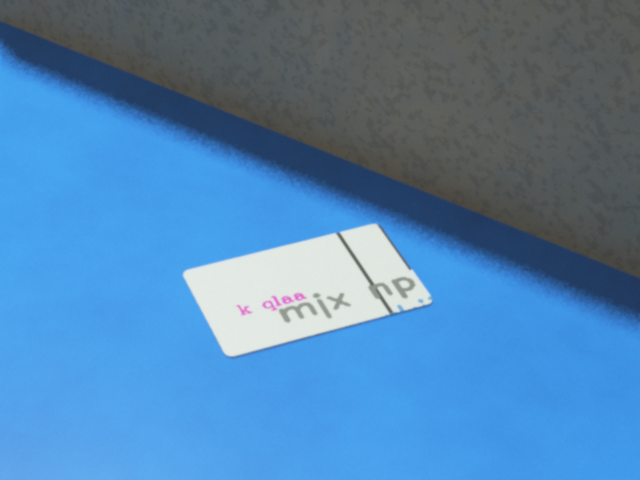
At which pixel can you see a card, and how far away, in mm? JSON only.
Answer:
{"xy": [305, 289], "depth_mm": 617}

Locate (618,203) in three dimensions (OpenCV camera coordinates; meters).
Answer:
(0.116, -0.014, 0.613)

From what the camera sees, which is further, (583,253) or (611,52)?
(583,253)

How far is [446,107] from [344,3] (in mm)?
59

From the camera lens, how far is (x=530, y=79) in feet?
1.987

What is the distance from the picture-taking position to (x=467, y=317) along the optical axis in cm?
60.7

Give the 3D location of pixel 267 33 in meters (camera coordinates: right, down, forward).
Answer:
(-0.023, -0.089, 0.674)

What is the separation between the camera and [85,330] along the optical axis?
1.963ft

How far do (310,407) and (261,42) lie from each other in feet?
0.606

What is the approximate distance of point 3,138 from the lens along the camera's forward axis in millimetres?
697

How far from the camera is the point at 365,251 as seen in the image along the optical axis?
63.6cm

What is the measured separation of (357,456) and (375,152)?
16.9 cm

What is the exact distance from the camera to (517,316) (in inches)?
23.92

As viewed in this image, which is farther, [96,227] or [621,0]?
[96,227]

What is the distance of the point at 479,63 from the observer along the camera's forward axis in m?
0.616

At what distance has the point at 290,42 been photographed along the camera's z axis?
2.194 feet

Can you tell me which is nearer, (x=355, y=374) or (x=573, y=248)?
(x=355, y=374)

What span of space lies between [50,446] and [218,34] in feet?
0.724
